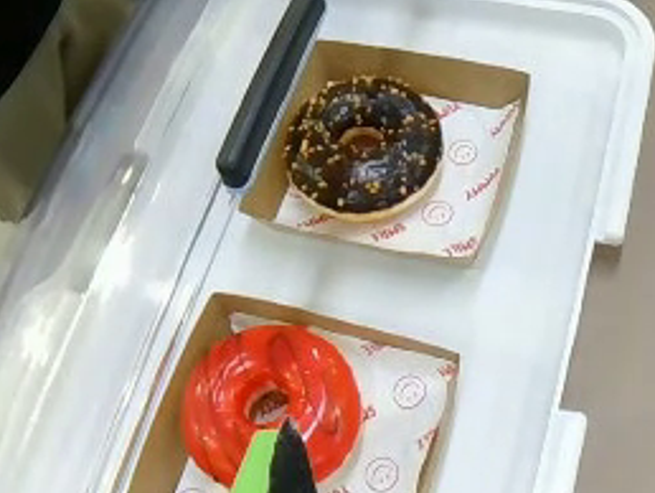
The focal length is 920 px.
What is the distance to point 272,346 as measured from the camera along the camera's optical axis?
477 millimetres

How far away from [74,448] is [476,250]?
0.246 m

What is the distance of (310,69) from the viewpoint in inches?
22.06

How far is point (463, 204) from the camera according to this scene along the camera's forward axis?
526mm

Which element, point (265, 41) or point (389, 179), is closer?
point (265, 41)

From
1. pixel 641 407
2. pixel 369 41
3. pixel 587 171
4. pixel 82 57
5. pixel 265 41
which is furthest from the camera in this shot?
pixel 82 57

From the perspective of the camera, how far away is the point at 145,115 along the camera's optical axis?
1.278ft

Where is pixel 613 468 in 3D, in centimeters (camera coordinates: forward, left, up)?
(44.5, -14.2, -11.6)

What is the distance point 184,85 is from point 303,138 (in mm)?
160

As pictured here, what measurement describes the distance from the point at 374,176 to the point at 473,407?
0.470 feet

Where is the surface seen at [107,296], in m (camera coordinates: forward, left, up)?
(0.351, 0.085, -0.020)

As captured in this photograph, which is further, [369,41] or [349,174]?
[369,41]

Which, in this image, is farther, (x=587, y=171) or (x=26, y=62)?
(x=26, y=62)

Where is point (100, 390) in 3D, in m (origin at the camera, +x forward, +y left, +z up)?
(0.337, 0.086, -0.054)

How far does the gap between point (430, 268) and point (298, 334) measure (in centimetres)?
8.7

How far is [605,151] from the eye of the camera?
52.2cm

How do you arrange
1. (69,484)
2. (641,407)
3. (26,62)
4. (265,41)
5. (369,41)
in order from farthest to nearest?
(26,62)
(369,41)
(641,407)
(265,41)
(69,484)

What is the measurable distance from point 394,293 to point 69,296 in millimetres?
206

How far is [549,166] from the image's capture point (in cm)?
52.5

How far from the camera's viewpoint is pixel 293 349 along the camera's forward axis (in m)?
0.474

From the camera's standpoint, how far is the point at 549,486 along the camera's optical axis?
1.394ft

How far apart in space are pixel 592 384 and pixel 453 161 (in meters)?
0.158

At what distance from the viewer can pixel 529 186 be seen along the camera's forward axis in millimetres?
523
